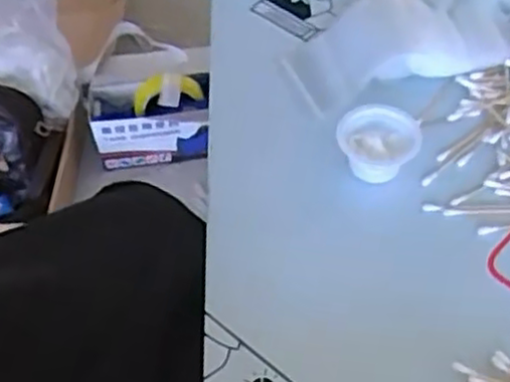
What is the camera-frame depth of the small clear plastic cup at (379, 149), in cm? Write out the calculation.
Opposite edges: (335, 139), (422, 139)
True span across the view ≈ 5.8 cm
Span in pixels = 422 - 335 = 87 px
Focal length ≈ 710 px
Depth = focal length * true span / span in pixels = 710 * 5.8 / 87 = 47.3 cm
